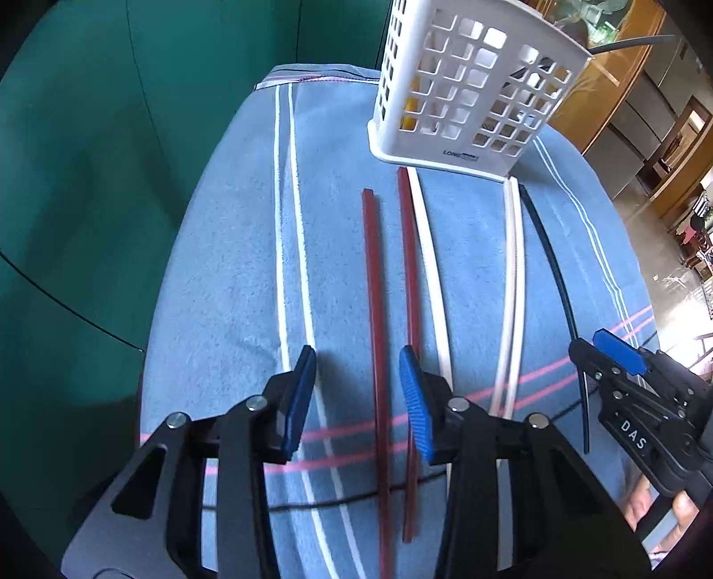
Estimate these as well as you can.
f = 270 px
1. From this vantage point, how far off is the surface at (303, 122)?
209mm
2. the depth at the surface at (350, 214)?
172mm
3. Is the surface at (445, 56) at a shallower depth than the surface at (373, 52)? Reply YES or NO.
YES
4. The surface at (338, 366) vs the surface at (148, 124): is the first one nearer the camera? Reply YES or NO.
YES
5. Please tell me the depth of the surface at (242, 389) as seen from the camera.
115mm
